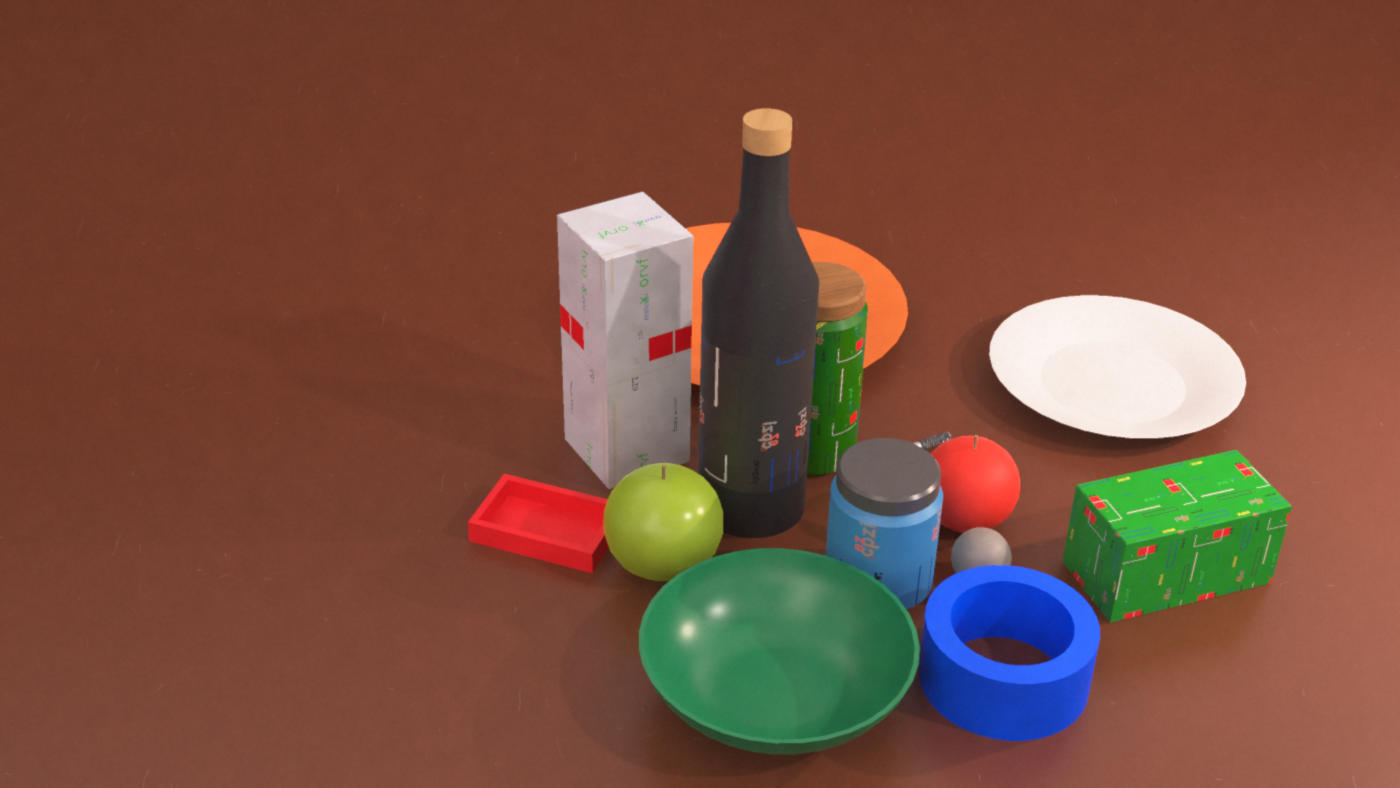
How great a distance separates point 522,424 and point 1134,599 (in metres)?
0.465

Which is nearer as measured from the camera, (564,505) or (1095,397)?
(564,505)

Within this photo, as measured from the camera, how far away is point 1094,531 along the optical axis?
1151 mm

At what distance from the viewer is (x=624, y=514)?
3.748ft

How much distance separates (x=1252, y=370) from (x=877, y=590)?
0.454 metres

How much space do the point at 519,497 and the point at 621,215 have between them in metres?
0.214

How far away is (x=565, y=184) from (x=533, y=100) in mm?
179

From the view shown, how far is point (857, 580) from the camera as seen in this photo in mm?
1124

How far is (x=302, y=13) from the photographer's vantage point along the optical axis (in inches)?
76.07

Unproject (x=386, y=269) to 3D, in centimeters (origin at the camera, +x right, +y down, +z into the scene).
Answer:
(-26.7, -10.6, 149.9)

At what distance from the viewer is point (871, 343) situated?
54.74 inches

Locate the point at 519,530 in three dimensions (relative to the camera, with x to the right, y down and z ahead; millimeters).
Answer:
(-122, 93, 1194)

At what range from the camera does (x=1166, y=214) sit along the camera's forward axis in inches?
62.93

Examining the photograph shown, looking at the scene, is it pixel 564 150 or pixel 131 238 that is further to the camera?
pixel 564 150

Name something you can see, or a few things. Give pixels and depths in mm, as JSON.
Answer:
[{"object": "box", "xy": [626, 335], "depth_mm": 1191}, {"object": "ball", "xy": [980, 550], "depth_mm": 1156}]

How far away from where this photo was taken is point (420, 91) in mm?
1779

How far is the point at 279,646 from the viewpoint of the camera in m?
1.123
